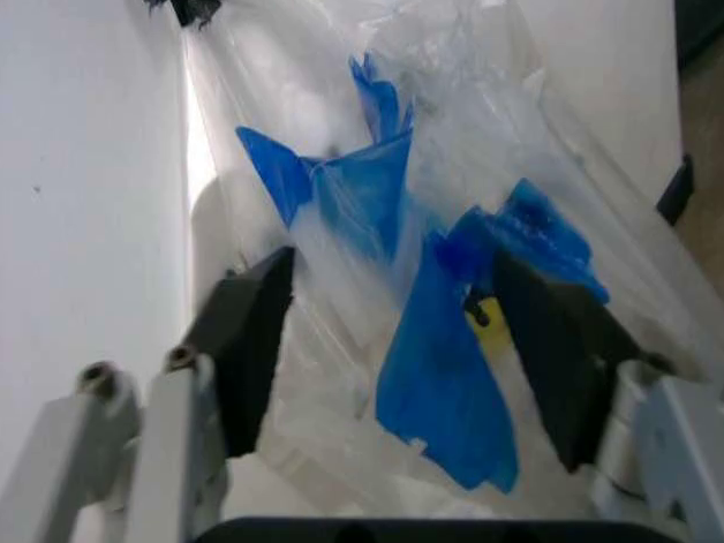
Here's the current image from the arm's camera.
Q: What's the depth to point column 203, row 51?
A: That's 21.6 centimetres.
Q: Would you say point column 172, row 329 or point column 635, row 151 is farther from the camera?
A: I'd go with point column 635, row 151.
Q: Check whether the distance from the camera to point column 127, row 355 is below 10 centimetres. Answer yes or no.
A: no
